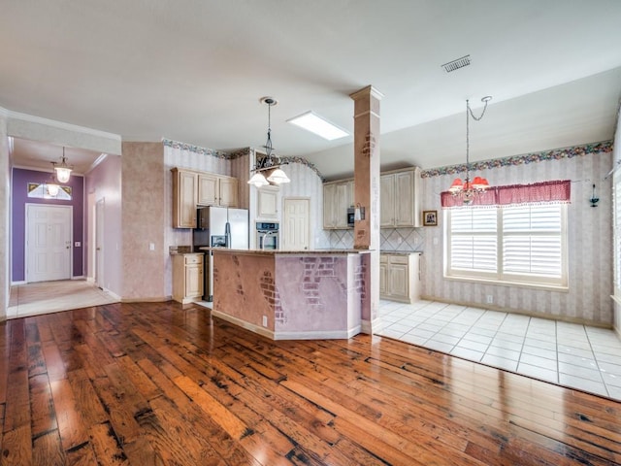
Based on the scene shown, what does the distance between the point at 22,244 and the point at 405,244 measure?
924 cm

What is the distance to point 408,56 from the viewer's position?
9.16ft

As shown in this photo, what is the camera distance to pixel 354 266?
11.2ft

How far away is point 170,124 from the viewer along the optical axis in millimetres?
4527

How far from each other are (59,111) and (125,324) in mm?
3160

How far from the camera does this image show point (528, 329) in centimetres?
376

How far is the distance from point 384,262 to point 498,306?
1.96 m

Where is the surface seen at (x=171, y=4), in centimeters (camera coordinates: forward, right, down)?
(216, -106, -174)

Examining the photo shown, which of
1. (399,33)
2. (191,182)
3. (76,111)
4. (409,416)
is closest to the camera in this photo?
(409,416)

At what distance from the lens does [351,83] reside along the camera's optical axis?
10.8 ft

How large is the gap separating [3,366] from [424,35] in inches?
192

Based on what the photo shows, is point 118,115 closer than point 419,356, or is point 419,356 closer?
point 419,356

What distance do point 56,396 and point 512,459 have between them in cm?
306

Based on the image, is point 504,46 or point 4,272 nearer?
point 504,46

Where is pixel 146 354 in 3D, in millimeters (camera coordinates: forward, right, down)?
(2865, -1662, 1231)

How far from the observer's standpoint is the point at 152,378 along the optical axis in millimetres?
2398

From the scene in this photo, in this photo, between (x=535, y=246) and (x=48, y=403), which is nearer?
(x=48, y=403)

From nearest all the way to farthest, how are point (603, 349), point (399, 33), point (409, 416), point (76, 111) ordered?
point (409, 416)
point (399, 33)
point (603, 349)
point (76, 111)

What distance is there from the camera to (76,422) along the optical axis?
1827mm

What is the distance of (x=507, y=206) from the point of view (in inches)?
184

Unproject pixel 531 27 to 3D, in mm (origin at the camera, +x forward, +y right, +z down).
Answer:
(2357, 1835, -1706)

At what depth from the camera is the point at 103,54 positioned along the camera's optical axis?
9.07 feet

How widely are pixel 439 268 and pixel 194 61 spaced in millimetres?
4995
